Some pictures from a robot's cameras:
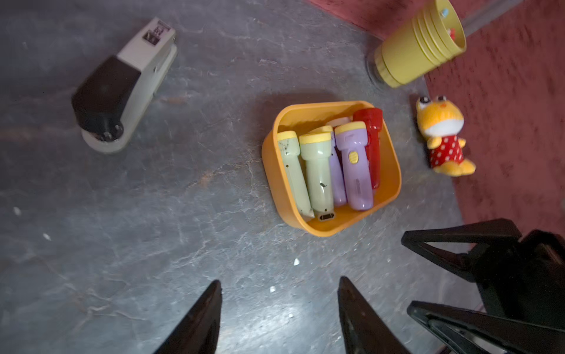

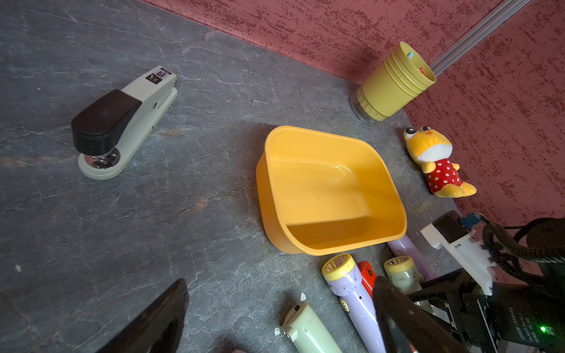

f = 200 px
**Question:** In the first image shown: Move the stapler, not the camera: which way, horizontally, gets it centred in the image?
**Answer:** right

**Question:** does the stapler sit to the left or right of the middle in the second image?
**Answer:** left

